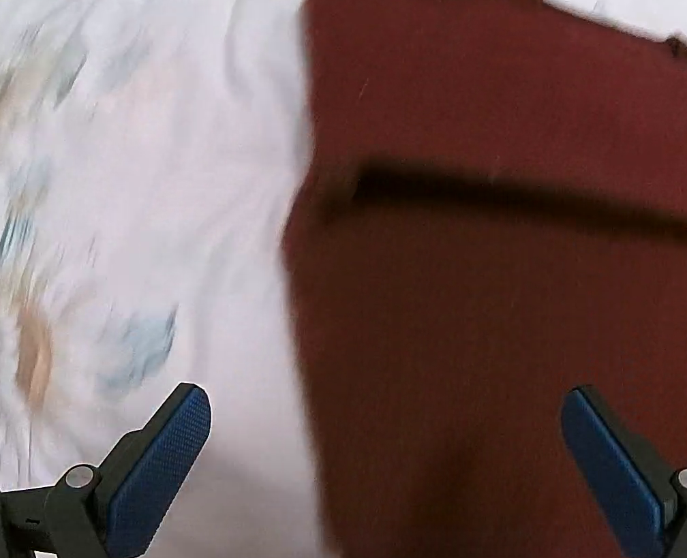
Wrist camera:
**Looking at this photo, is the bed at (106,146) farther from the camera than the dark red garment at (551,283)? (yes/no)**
Yes.

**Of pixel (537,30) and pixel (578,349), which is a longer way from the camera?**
pixel (537,30)

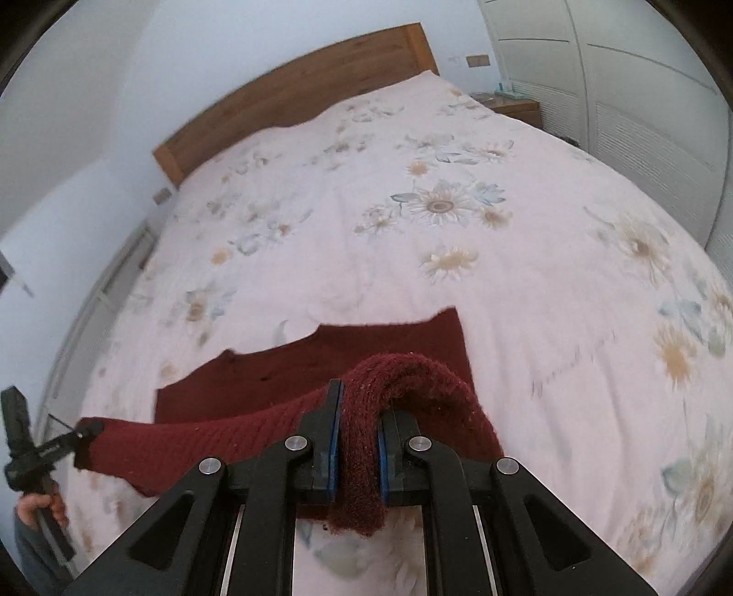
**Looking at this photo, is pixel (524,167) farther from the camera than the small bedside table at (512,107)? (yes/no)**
No.

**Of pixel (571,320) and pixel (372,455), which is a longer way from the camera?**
pixel (571,320)

